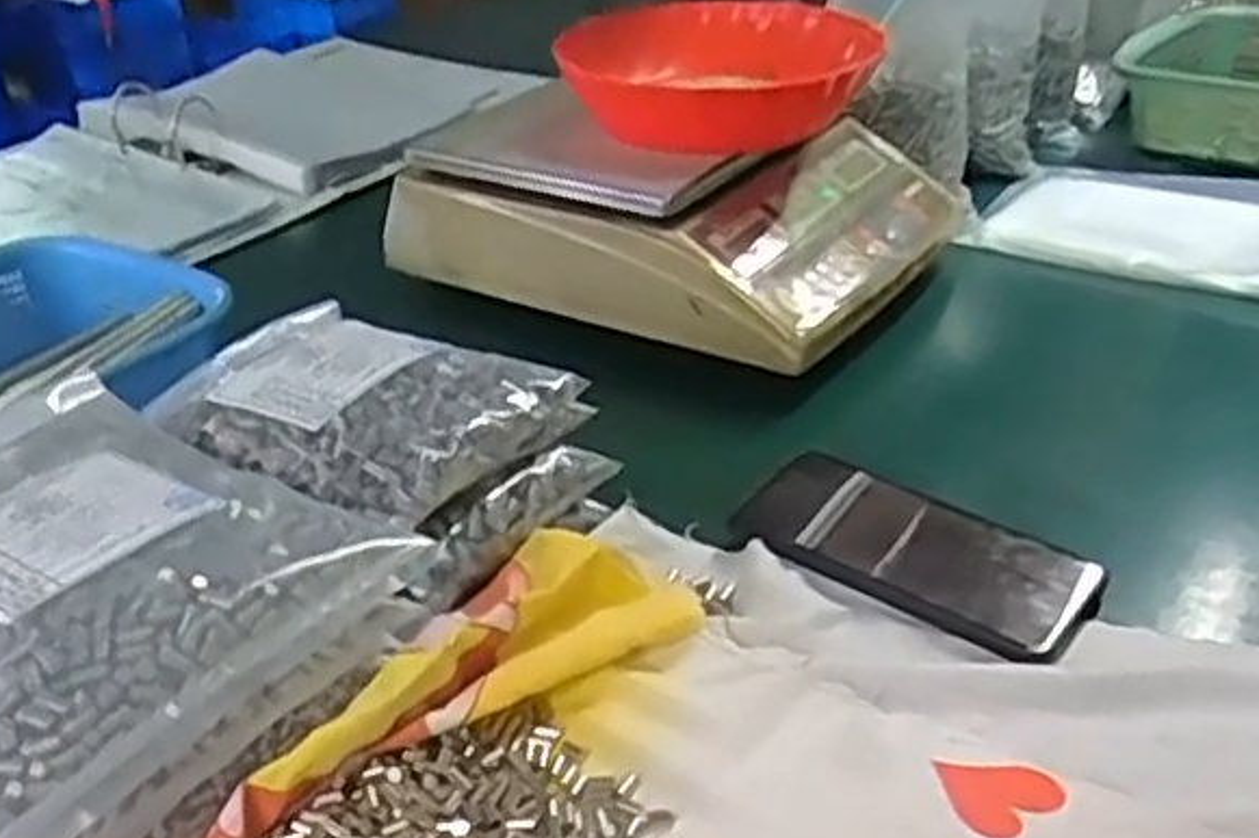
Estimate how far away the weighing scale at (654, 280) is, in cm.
88.8
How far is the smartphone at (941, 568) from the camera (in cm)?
59.5
